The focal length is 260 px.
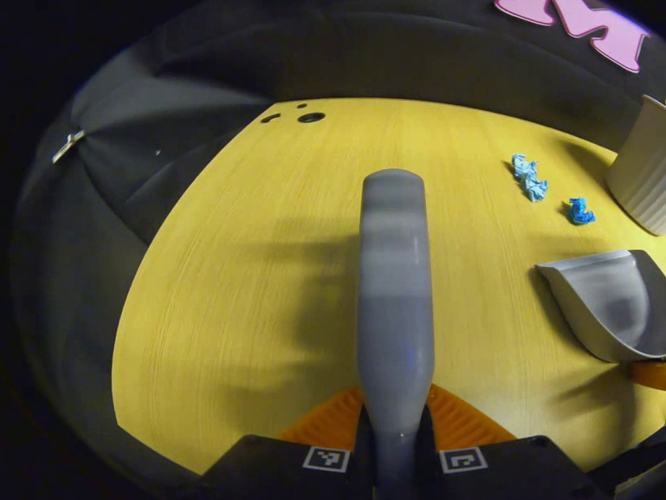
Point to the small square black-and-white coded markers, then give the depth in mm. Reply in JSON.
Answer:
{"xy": [325, 458], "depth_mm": 58}

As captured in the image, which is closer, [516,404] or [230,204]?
[516,404]

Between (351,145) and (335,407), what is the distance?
1.248 feet

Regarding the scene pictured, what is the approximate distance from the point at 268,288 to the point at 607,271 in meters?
0.392

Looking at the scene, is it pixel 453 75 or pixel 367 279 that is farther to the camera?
pixel 453 75

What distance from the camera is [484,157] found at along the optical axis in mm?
325

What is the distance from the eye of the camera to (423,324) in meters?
0.098

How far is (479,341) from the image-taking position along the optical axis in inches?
7.09

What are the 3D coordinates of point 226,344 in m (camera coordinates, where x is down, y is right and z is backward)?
(0.094, -0.103, -0.212)

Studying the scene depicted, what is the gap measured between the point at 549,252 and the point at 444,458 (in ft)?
0.913

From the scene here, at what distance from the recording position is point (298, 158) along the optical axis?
0.367 m

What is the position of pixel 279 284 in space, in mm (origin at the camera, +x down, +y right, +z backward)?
(36, -52, -243)

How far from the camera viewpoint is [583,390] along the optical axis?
118 mm

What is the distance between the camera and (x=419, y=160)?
33.1 cm

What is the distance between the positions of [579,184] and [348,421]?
1.619 feet

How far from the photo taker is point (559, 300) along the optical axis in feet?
0.565

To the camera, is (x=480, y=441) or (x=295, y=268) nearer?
(x=480, y=441)

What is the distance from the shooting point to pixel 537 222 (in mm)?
243
